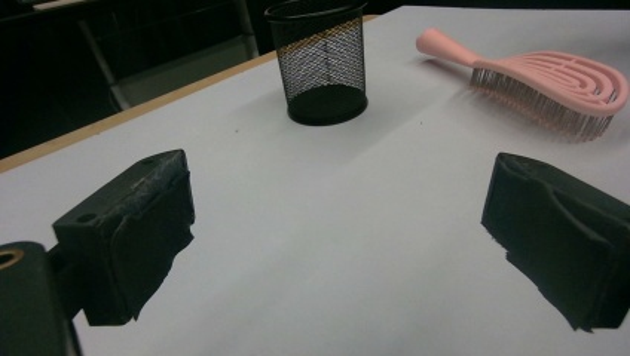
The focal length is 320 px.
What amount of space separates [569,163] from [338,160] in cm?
16.1

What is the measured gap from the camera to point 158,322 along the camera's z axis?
0.542 ft

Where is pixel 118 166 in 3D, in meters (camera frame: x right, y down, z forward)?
(-0.185, -0.011, 0.301)

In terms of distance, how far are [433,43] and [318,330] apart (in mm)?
341

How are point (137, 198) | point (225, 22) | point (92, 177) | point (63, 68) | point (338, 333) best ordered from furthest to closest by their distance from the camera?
point (225, 22) > point (63, 68) > point (92, 177) > point (338, 333) > point (137, 198)

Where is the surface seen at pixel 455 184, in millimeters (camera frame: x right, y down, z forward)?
(95, 4, 218)

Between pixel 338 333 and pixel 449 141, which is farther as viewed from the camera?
pixel 449 141

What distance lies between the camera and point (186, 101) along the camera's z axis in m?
0.414

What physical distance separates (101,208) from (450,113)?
29.2cm

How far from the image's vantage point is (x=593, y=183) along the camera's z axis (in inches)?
7.91

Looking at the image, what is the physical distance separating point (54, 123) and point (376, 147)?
5.277ft

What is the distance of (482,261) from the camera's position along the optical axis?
168 millimetres

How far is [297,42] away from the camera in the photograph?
10.48 inches

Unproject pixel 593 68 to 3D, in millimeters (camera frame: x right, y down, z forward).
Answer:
(217, -85, 249)

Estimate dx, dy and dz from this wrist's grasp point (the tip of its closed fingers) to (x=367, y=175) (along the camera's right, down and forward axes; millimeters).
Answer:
(29, -4, 127)

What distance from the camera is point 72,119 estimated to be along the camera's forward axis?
1.398 meters

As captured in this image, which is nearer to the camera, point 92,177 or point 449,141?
point 449,141

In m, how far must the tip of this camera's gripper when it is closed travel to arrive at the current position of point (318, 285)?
0.080

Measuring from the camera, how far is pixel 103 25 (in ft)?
4.537

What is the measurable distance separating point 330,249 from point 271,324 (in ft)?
0.173

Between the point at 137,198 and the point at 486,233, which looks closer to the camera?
the point at 137,198

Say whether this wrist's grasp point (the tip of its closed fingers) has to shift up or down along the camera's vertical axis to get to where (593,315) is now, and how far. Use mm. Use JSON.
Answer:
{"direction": "down", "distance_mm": 25}

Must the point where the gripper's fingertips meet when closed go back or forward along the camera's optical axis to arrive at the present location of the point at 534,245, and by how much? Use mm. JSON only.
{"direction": "back", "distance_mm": 37}

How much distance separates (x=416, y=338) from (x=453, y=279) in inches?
1.49

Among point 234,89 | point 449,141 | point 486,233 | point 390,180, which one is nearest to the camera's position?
point 486,233

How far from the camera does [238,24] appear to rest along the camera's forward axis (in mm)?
1795

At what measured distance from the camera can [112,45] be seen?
1429mm
